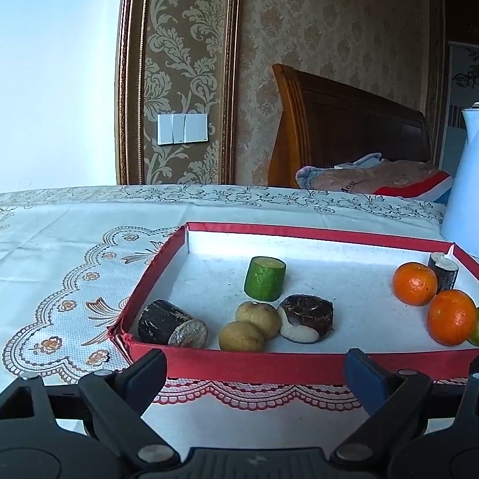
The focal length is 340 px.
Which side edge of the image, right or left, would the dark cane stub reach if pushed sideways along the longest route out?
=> Right
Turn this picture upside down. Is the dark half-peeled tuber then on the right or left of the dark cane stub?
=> Left
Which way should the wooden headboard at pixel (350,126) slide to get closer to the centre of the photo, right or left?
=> Left
